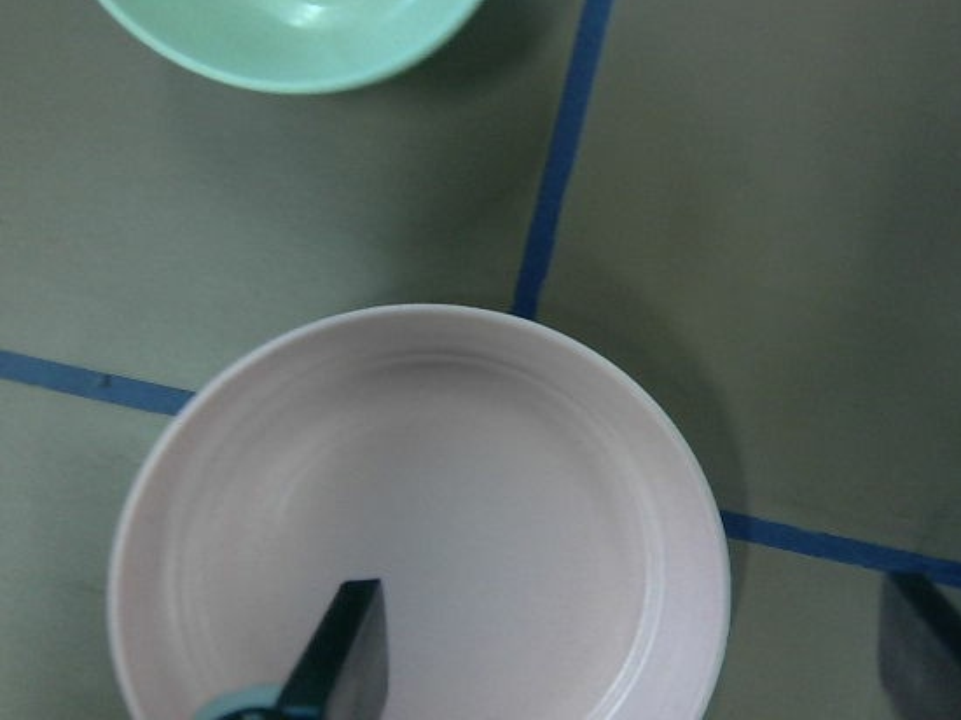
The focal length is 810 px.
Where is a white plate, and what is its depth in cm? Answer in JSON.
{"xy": [451, 453], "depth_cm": 31.0}
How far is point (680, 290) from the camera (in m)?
0.315
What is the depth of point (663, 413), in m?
0.295
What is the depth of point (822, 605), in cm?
33.0
